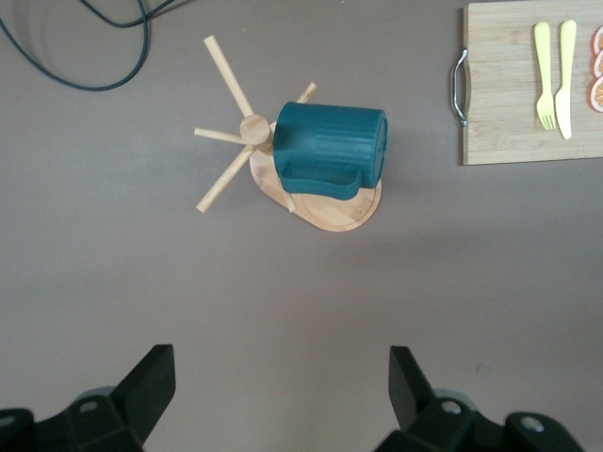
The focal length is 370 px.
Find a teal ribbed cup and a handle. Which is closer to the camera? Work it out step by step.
Teal ribbed cup: pixel (330, 146), depth ≈ 33.6 cm
Handle: pixel (541, 30), depth ≈ 54.5 cm
Compare the depths: 33.6 < 54.5
Answer: teal ribbed cup
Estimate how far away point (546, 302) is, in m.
0.633
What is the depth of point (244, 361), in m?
0.630
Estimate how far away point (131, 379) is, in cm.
12.1
